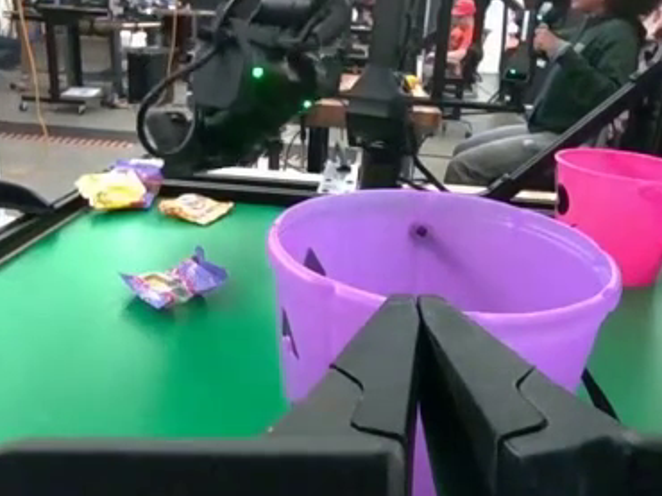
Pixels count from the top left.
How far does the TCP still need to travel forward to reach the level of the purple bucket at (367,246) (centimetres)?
25.3cm
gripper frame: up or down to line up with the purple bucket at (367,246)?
down
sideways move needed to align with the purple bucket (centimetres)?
left: 1.2cm
